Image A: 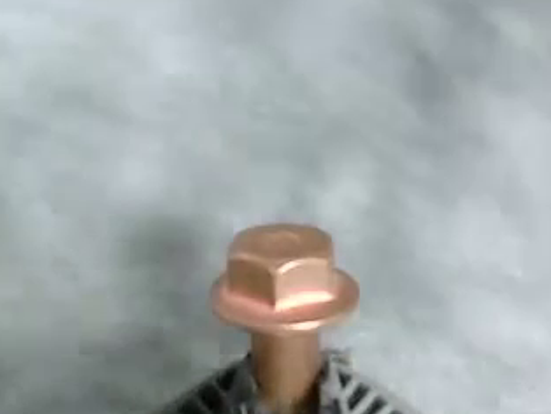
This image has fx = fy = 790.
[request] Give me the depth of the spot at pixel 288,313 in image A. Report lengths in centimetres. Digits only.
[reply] 11.0
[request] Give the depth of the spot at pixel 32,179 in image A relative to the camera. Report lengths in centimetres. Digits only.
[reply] 16.4
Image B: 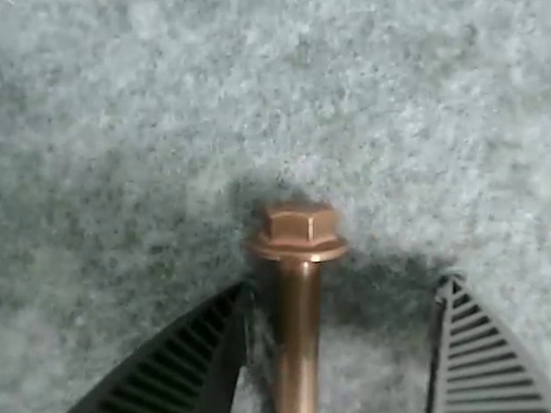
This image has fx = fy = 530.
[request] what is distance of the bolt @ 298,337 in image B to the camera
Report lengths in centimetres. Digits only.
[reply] 11.0
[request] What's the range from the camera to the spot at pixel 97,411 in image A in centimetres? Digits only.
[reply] 16.4
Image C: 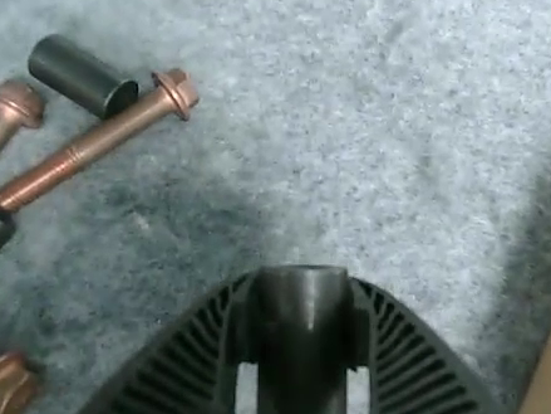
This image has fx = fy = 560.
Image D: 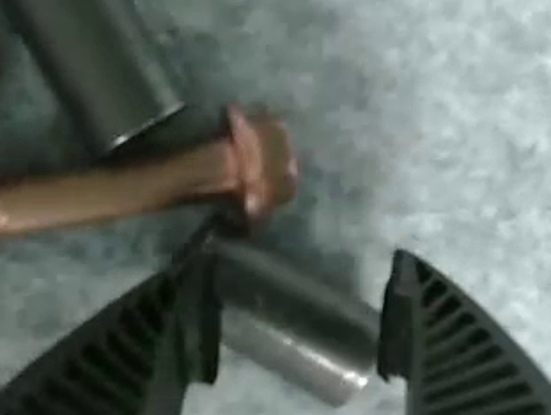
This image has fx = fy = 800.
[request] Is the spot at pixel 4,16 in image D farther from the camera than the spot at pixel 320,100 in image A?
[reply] No
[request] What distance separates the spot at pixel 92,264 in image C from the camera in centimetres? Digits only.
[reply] 18.8
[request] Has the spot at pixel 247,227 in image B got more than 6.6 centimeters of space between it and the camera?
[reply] Yes
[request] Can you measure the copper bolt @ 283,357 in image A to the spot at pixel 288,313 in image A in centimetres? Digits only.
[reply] 1.1
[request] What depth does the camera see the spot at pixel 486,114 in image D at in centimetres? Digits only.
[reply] 15.1
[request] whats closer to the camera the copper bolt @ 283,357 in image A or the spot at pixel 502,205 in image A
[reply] copper bolt @ 283,357 in image A
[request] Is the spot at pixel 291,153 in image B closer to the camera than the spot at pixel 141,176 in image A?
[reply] Yes
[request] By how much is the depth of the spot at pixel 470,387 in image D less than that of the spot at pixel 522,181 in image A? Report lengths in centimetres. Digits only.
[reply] 4.4
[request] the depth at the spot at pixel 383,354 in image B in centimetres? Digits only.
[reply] 11.9
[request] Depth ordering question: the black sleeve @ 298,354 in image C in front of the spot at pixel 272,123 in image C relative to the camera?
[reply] Yes
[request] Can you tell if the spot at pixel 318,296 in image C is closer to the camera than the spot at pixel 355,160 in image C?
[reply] Yes
